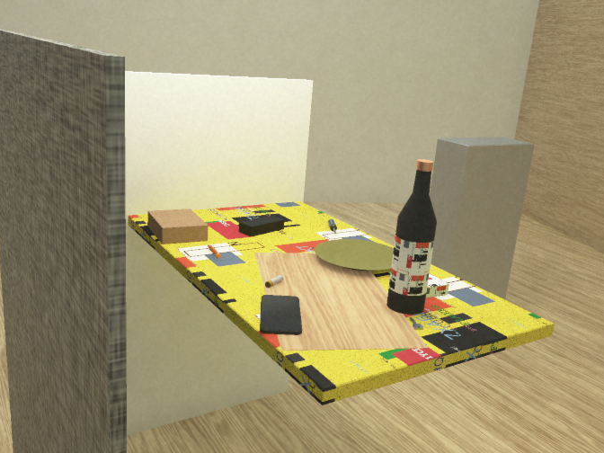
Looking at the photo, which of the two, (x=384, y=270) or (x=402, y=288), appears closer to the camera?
(x=402, y=288)

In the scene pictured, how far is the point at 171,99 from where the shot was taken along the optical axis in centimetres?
166.6

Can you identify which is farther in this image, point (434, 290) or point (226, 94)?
point (226, 94)

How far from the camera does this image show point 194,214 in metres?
1.606

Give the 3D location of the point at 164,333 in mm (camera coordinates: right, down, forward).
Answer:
(-415, 323, 1864)

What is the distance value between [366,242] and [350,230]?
155mm

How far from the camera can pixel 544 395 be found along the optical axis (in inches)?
90.46

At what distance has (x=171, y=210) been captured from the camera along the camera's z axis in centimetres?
162.1

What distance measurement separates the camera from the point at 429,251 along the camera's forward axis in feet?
3.863

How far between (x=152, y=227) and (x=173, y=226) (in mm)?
106

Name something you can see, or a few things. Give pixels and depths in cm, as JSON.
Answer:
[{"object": "block", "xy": [261, 226], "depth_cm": 161.4}, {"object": "bottle", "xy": [413, 246], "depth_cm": 116.5}, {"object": "box", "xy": [177, 226], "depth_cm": 149.9}, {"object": "phone", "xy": [280, 315], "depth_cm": 114.0}]

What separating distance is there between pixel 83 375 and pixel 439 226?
1.881 meters

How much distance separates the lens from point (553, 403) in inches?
88.73

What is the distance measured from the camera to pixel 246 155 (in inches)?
72.38

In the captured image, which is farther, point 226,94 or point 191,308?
point 191,308

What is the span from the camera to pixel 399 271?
3.908 ft

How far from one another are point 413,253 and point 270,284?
0.308m

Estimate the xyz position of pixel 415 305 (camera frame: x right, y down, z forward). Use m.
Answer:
(0.224, 0.155, 1.202)
